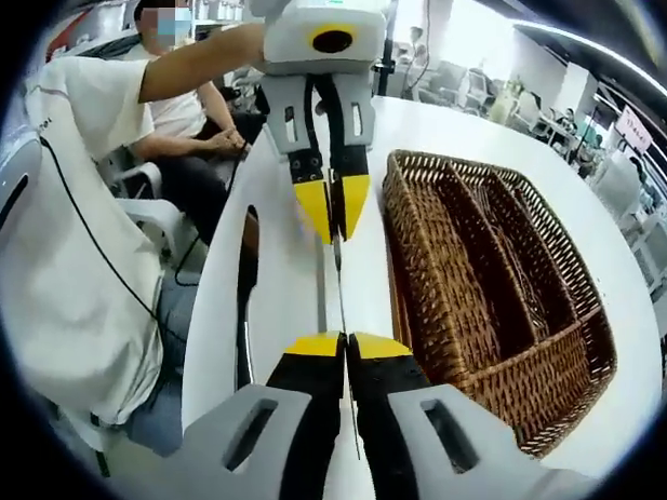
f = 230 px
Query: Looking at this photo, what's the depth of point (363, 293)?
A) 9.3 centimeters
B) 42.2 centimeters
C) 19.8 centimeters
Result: C
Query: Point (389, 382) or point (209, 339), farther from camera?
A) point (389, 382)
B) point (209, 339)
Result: B
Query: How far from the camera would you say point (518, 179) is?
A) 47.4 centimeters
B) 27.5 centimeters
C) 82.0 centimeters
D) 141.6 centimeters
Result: B
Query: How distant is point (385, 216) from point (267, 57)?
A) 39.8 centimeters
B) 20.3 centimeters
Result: B
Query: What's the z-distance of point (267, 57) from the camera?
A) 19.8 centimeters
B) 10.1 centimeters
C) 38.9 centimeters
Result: B
